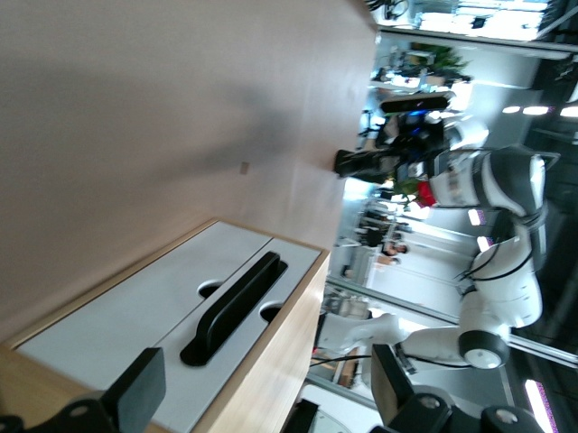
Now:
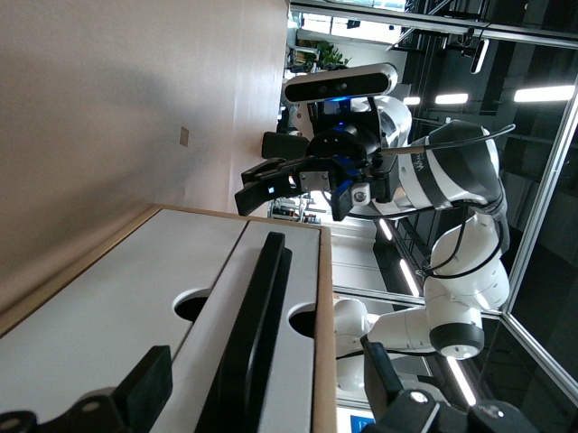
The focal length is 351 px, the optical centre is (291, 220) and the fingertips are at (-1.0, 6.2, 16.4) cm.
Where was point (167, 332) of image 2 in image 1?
[189, 302]
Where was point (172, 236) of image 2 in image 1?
[215, 243]
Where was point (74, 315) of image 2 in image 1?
[145, 284]
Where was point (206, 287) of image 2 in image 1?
[222, 280]
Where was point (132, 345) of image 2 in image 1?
[168, 306]
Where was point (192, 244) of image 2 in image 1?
[227, 249]
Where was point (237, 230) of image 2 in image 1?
[261, 244]
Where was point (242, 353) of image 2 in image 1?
[213, 319]
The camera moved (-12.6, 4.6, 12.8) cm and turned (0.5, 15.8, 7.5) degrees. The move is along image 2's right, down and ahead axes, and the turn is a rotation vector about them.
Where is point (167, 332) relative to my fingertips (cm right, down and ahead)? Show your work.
Match in image 1: (189, 302)
Lens distortion: small
With the camera's turn undone = (189, 302) rotated by (-0.5, -15.8, -7.5) degrees = (86, 337)
Shift in x = 86 − 167 = -81 px
Pixels from centre = 86 − 291 = -205 px
Depth = (focal length × move right − pixels from centre × move ahead) ÷ shift = (351 × (-12.6) − (-205) × 12.8) ÷ (-81) = (-4422.6 − (-2624)) ÷ (-81) = -1798.6 ÷ (-81) = 22.2 cm
Right of the camera = (x − centre x) × depth ÷ focal length = (167 − 291) × 22.2 ÷ 351 = -7.8 cm
Down from the camera = (y − centre y) × depth ÷ focal length = (332 − 220) × 22.2 ÷ 351 = 7.1 cm
From the fingertips = (right, down, depth) − fingertips = (-7.8, 7.1, 22.2) − (-1.0, 6.2, 16.4) = (-6.8, 0.9, 5.8) cm
Is that point where the fingertips would close? no
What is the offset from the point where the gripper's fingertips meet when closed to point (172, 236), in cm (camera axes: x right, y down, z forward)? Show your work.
Match in image 1: (215, 243)
Lens distortion: small
With the camera's turn undone = (215, 243) rotated by (-0.5, -15.8, -7.5) degrees = (109, 266)
Shift in x = 109 − 172 = -63 px
Pixels from centre = 109 − 291 = -182 px
Depth = (focal length × move right − pixels from centre × move ahead) ÷ shift = (351 × (-12.6) − (-182) × 12.8) ÷ (-63) = (-4422.6 − (-2329.6)) ÷ (-63) = -2093 ÷ (-63) = 33.2 cm
Right of the camera ≈ -11.4 cm
Down from the camera ≈ 1.6 cm
From the fingertips = (right, down, depth) − fingertips = (-11.4, 1.6, 33.2) − (-1.0, 6.2, 16.4) = (-10.4, -4.6, 16.8) cm
Is that point where the fingertips would close? no
